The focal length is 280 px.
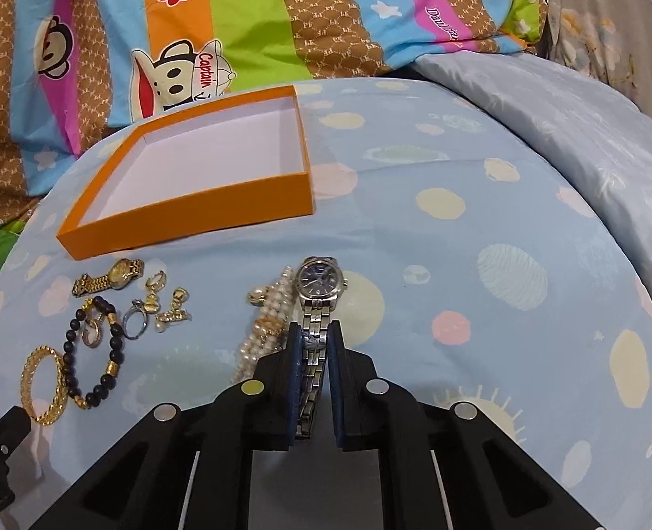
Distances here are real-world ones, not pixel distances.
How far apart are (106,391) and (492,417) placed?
0.625 feet

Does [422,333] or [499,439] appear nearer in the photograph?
[499,439]

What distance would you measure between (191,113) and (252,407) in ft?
1.115

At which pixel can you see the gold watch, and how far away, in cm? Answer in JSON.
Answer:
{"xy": [111, 275], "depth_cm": 15.6}

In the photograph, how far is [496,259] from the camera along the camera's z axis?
148 mm

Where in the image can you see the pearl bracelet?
(268, 322)

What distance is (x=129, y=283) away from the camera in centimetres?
15.8

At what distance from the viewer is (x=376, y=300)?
0.454ft

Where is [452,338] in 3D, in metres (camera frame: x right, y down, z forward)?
(0.059, 0.034, 0.122)

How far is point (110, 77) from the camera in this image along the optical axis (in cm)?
36.9

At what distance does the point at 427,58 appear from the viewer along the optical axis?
0.375m

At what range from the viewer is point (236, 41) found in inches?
15.44

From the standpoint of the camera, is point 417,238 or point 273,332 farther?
point 417,238

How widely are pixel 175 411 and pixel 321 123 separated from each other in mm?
284

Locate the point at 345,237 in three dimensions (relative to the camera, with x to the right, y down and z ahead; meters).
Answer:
(0.011, -0.016, 0.166)

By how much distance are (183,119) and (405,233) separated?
0.980 ft

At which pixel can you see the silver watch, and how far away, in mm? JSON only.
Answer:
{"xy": [317, 303], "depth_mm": 135}

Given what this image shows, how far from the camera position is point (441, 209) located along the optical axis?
177 millimetres

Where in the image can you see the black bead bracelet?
[93, 349]

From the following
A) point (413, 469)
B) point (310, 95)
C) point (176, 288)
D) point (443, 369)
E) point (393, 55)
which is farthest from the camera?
point (393, 55)

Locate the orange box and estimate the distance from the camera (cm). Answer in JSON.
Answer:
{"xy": [204, 201], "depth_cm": 15.8}

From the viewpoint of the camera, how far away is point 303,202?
171 millimetres

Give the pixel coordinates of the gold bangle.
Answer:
[44, 384]
